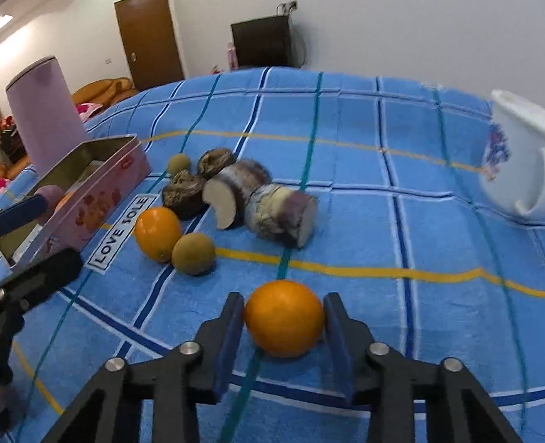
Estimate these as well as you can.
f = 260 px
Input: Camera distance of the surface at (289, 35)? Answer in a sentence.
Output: Relative to the camera, the surface at (289, 35) sits at a depth of 53 in.
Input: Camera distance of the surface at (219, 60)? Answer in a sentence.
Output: Relative to the camera, the surface at (219, 60) sits at a depth of 98 in.
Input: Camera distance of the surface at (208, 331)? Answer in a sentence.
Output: Relative to the camera, the surface at (208, 331) sits at a depth of 3 in.
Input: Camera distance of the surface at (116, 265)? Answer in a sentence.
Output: Relative to the camera, the surface at (116, 265) sits at a depth of 7 in.
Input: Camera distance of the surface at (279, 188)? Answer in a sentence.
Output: Relative to the camera, the surface at (279, 188) sits at a depth of 6 in.
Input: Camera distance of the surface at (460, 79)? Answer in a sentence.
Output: Relative to the camera, the surface at (460, 79) sits at a depth of 30 in.
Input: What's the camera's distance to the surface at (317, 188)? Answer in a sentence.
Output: The camera's distance to the surface at (317, 188) comes out to 8 in.
